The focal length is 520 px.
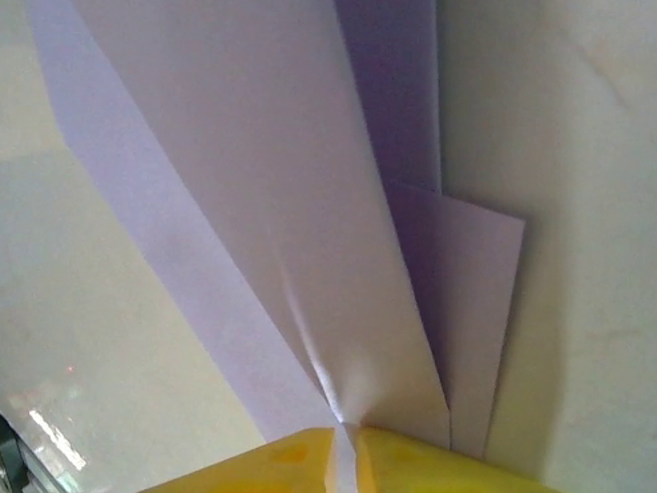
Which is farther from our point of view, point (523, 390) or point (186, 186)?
point (186, 186)

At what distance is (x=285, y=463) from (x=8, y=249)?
0.500ft

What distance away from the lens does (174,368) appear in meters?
0.131

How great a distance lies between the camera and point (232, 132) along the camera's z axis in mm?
83

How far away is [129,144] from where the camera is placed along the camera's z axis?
0.349 ft

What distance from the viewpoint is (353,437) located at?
93 mm

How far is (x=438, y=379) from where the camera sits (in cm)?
7.4

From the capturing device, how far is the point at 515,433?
70 mm

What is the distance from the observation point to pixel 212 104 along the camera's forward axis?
3.28 inches

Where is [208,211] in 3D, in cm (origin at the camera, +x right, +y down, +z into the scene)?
(-2.2, -0.6, 9.6)

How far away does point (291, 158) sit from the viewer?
7.6 cm

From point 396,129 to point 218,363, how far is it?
7.2 cm

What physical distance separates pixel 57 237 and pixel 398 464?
0.394 ft

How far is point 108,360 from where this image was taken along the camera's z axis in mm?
159

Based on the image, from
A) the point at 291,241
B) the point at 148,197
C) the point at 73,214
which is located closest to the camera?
the point at 291,241

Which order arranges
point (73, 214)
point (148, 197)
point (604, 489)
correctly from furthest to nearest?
point (73, 214) → point (148, 197) → point (604, 489)

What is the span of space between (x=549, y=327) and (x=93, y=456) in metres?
0.205

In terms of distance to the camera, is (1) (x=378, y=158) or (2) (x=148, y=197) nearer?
(1) (x=378, y=158)

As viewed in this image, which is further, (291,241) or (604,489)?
(291,241)

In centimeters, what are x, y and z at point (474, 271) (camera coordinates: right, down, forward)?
(1.8, 0.3, 6.4)

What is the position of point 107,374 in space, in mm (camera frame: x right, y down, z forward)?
(-69, 40, 164)

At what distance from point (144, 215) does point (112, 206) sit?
13 mm

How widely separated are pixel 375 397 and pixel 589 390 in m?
0.035
